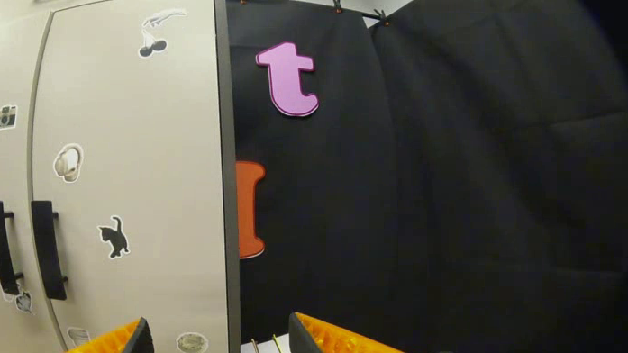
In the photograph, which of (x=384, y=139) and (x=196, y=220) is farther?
(x=384, y=139)

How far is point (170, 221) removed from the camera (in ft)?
0.974

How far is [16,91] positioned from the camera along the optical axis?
0.210 meters

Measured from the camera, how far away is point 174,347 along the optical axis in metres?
0.293

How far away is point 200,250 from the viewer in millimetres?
309

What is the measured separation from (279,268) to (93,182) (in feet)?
2.148

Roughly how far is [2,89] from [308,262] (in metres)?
0.894

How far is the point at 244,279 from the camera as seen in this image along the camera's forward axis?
2.527ft

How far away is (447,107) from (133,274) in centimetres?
94.0

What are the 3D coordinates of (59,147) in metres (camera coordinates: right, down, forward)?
(-0.301, -0.046, 0.243)

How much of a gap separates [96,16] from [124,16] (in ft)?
0.153

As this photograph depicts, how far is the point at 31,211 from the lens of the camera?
20.1 cm

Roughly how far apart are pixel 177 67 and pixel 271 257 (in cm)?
66.1

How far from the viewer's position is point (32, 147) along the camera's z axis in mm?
227

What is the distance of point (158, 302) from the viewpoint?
0.943 feet

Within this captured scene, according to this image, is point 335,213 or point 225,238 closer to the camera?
point 225,238

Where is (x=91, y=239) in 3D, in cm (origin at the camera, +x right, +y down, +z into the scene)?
(-25.9, 8.8, 25.8)

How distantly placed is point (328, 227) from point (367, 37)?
2.771 feet

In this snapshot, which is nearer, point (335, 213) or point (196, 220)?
point (196, 220)

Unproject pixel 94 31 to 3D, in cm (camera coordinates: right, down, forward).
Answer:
(-27.7, -24.1, 26.2)

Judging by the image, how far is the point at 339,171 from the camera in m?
0.907
